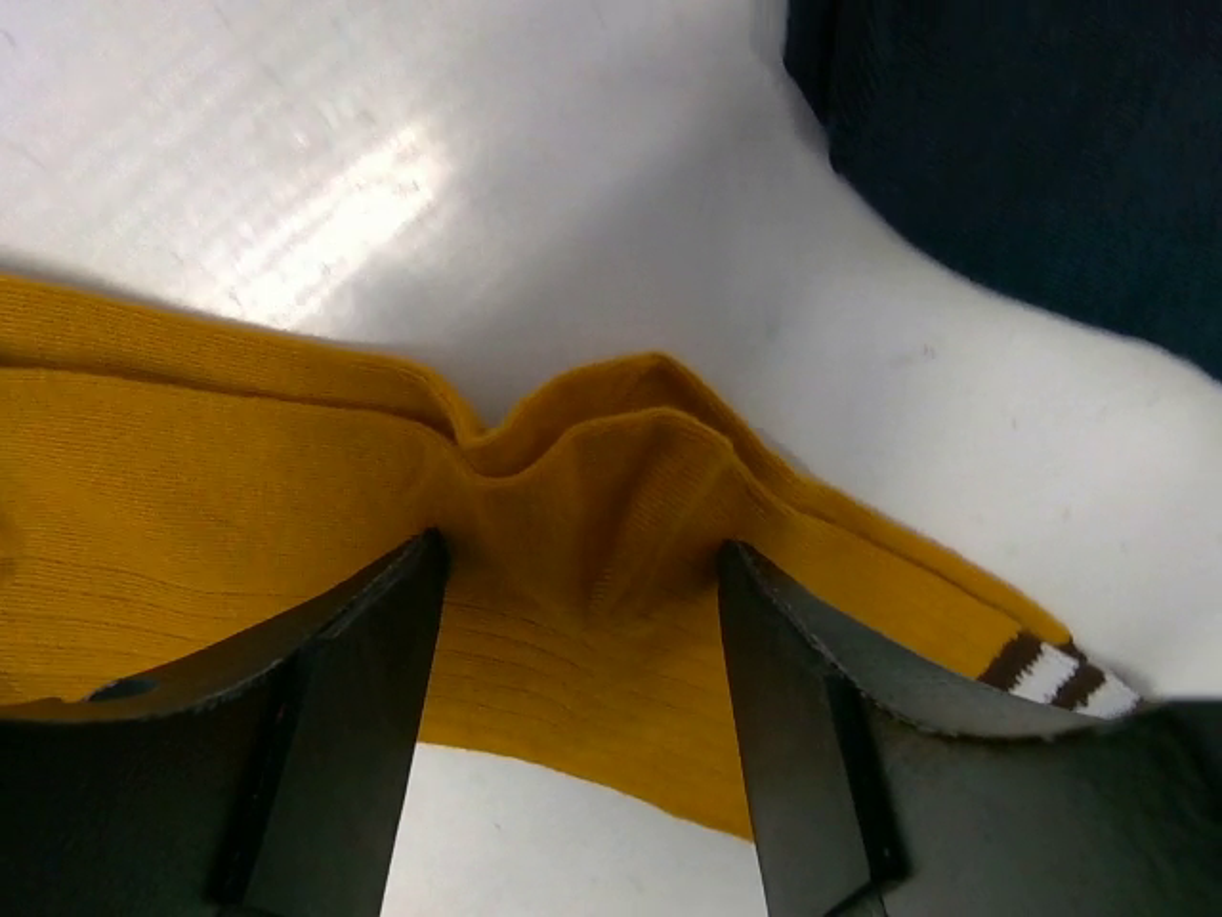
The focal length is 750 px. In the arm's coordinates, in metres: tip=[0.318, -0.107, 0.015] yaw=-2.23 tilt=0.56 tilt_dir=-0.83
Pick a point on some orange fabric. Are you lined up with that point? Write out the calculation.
Orange fabric: pixel (201, 472)
Going straight down, the gripper lands at: (575, 530)
Offset right in the image ~ -0.076 m
Offset up in the image ~ 0.013 m
Image right, in the arm's axes = (cos(yaw), sin(yaw)) = (cos(-2.23), sin(-2.23)) = (-0.612, -0.790)
Image up, in the arm's axes = (-sin(yaw), cos(yaw)) = (0.790, -0.612)
Move = offset right * image right + offset up * image up = -0.076 * (-0.612, -0.790) + 0.013 * (0.790, -0.612) = (0.057, 0.052) m
Target = tip + move = (0.318, -0.107) + (0.057, 0.052) = (0.375, -0.055) m
Length of the move = sqrt(0.057**2 + 0.052**2) = 0.077 m
Lined up (within 0.02 m)? 0.077 >= 0.02, so no
